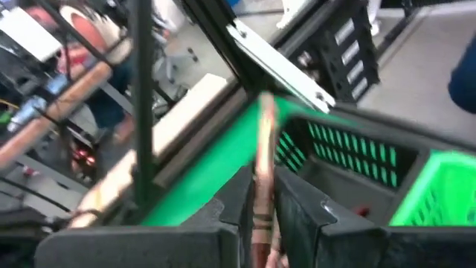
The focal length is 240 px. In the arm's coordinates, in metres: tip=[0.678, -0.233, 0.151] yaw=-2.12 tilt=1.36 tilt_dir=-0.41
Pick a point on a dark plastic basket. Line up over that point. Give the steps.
Dark plastic basket: at (362, 167)
Going straight down, the gripper lands at: (262, 178)
Error right in the image ≈ 0.046 m
Error up in the image ≈ 0.066 m
Image right, in the arm's axes = (cos(yaw), sin(yaw)) = (cos(-2.12), sin(-2.12)) = (-0.522, -0.853)
Image up, in the arm's axes = (-sin(yaw), cos(yaw)) = (0.853, -0.522)
Move = error right × image right + error up × image up = 0.046 × (-0.522, -0.853) + 0.066 × (0.853, -0.522) = (0.032, -0.074) m
Goal = tip + move = (0.678, -0.233) + (0.032, -0.074) = (0.710, -0.307) m
Length of the move = √(0.032² + (-0.074)²) = 0.081 m
Already lined up (within 0.02 m)? 0.081 ≥ 0.02, so no
